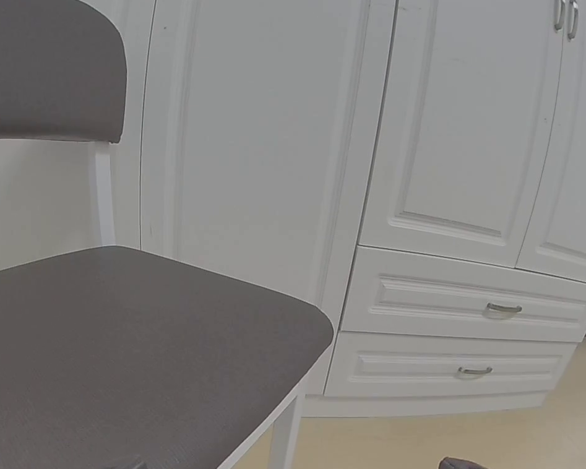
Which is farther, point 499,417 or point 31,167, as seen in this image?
point 499,417

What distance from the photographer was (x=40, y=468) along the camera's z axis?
91mm

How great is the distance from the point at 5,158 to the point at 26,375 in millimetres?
553

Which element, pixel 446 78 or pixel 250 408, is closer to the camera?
pixel 250 408

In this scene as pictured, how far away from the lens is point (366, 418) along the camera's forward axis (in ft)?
2.358

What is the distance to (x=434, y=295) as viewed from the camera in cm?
64.0

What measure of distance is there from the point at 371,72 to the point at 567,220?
58.3 centimetres

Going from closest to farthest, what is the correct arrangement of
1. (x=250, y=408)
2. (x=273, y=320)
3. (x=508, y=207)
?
(x=250, y=408)
(x=273, y=320)
(x=508, y=207)

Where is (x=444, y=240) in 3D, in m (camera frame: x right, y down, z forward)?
(0.305, 0.004, 0.618)

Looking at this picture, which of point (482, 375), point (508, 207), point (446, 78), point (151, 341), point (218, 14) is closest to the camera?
point (151, 341)

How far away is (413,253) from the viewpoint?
61.6cm

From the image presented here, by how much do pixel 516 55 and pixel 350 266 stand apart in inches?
22.04

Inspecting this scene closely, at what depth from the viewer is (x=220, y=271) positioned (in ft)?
1.927

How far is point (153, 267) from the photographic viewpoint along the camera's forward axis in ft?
1.185

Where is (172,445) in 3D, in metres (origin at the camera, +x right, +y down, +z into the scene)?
(-0.059, 0.099, 0.126)

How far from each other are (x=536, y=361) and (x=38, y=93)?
47.28 inches

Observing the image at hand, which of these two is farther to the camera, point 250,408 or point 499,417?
point 499,417

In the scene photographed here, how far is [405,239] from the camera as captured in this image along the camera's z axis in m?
0.610

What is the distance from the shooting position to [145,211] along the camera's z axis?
54.7 centimetres

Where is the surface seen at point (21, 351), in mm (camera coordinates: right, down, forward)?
(-186, 70, 166)

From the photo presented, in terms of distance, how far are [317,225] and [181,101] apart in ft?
1.041

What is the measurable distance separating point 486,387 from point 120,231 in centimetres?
96.8

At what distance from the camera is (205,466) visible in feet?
0.431
